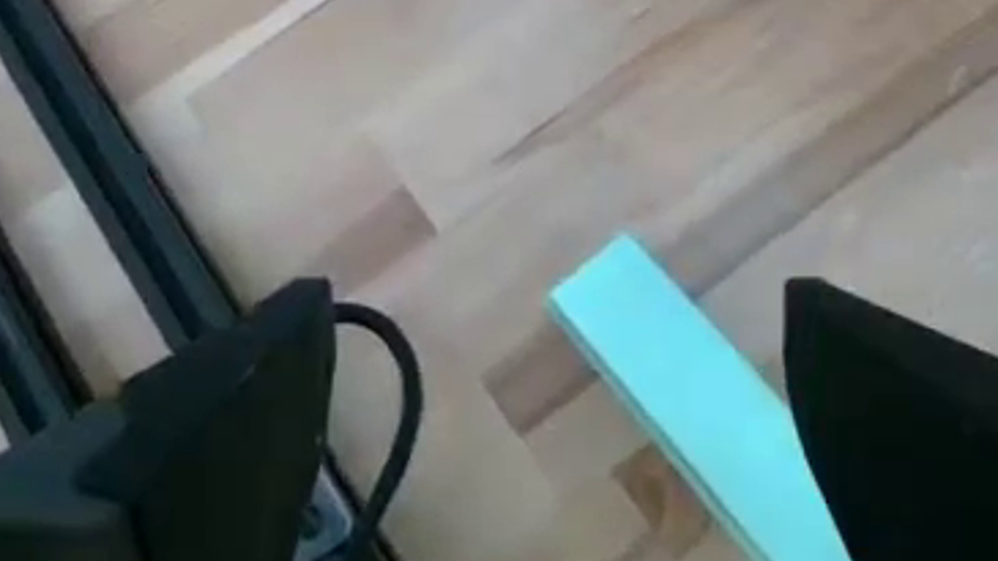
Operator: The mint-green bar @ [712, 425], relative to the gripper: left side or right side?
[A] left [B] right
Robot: [B]
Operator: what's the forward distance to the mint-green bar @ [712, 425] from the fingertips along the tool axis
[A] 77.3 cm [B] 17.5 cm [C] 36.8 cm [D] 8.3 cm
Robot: [D]
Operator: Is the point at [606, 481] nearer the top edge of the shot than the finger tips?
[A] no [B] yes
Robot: [A]
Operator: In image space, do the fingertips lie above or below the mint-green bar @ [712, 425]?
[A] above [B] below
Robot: [A]
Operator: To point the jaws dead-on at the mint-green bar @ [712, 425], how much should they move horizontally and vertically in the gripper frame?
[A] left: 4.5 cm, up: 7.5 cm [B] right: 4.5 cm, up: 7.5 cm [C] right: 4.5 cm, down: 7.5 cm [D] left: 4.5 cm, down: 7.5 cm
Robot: [C]
